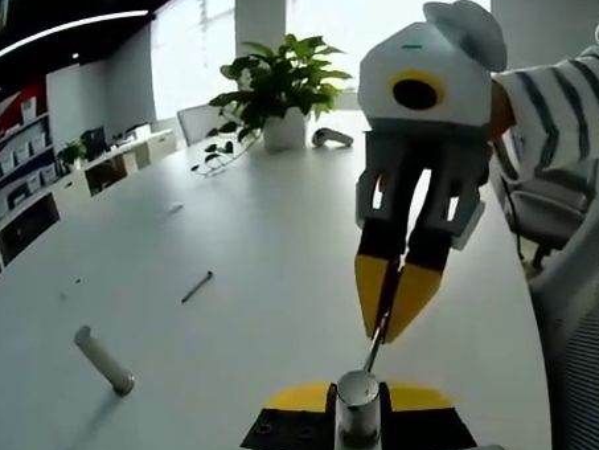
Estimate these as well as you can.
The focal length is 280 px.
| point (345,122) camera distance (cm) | 125 |
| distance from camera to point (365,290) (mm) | 150 |
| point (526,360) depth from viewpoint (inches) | 6 |
